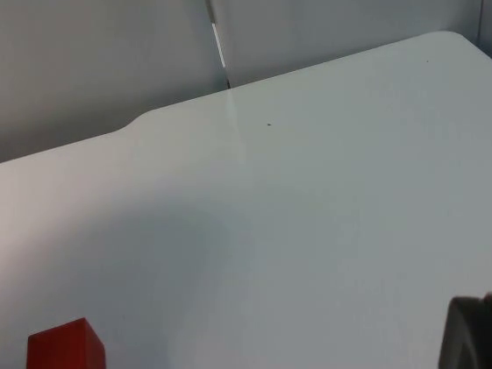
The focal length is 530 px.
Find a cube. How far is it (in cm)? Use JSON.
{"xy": [67, 356], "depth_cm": 42.7}
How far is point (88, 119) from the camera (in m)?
0.790
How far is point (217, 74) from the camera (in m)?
0.795
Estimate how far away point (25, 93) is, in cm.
74.0
